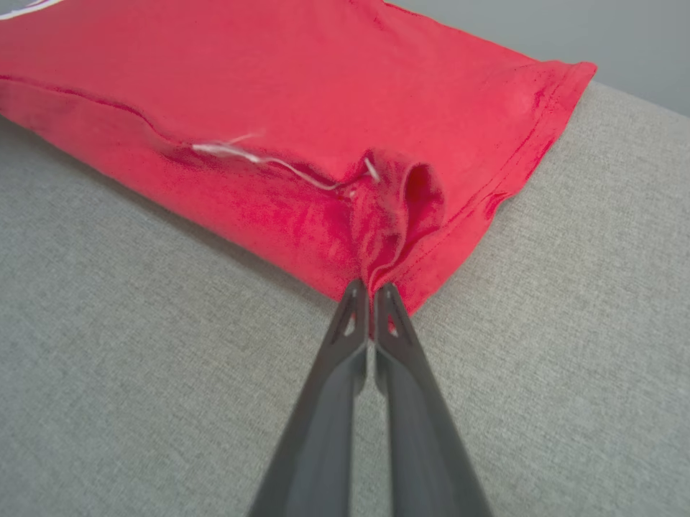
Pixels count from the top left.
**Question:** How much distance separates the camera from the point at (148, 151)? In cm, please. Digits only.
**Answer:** 19.8

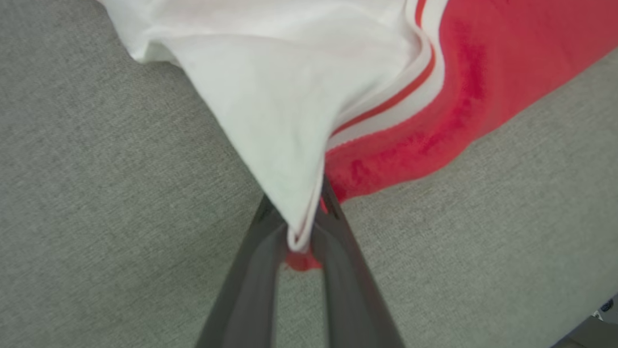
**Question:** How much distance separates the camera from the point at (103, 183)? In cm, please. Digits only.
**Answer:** 11.4

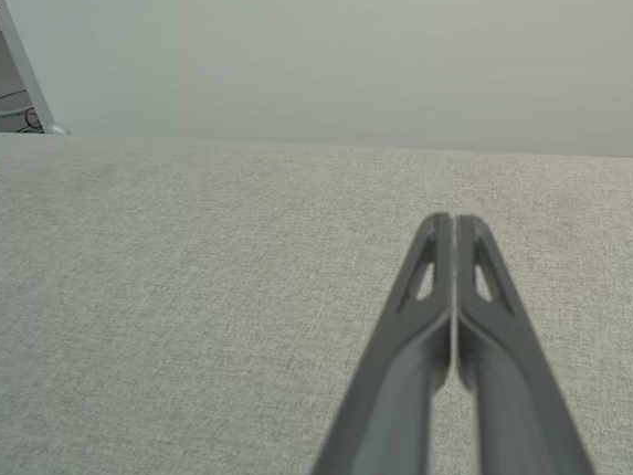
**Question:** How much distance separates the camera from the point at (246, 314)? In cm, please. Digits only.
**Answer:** 30.8

